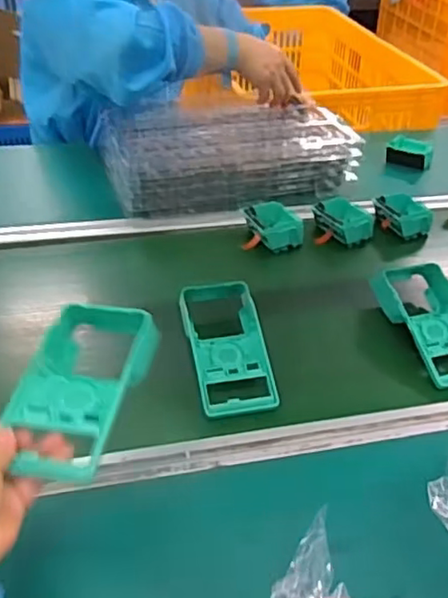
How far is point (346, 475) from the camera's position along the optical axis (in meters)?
0.568

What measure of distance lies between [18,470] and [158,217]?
23.17 inches

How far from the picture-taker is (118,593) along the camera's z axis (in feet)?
1.524

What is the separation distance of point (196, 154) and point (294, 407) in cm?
47.0

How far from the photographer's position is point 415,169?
3.687 feet

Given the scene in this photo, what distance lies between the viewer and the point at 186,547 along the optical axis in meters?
0.495

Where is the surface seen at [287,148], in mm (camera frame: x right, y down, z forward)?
(106, -234, 998)

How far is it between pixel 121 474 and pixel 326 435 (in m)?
0.205

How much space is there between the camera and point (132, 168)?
0.922m

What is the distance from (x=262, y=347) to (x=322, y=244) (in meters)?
0.299

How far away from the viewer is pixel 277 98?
111.9 cm

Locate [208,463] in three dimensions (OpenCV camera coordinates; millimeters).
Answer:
(-13, 161, 573)

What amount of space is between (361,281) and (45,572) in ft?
1.828

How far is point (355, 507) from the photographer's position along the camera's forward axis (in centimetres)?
54.1

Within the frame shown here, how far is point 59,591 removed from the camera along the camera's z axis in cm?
46.6

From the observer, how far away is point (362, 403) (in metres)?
0.676

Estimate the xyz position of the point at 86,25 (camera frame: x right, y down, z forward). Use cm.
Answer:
(-20.4, -40.8, 98.3)
